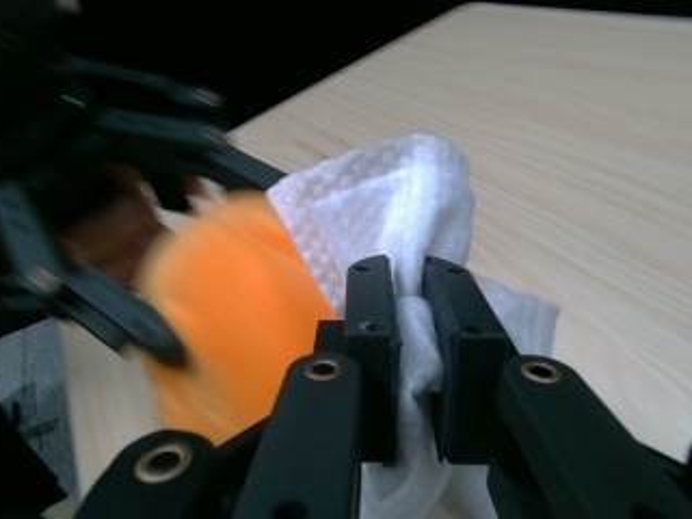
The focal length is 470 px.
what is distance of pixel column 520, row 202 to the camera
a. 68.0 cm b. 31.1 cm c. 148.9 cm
b
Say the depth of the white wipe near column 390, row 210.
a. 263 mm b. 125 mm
b
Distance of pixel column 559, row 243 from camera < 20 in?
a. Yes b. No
a
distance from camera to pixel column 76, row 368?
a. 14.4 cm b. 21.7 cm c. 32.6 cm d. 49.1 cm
c
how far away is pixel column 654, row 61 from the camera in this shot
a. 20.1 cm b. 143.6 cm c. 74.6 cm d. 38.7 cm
d
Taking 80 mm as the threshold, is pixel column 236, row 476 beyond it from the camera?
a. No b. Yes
a
